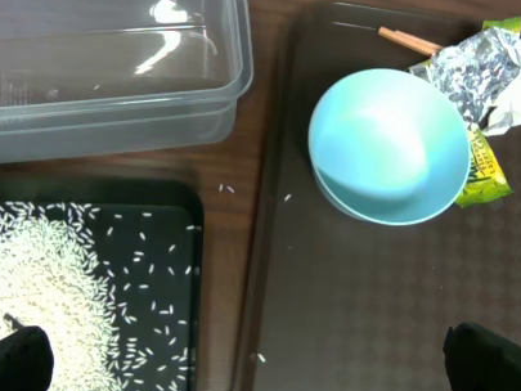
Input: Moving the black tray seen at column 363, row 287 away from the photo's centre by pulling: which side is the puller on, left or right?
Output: right
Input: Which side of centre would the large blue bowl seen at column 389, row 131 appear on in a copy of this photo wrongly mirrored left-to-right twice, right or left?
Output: right
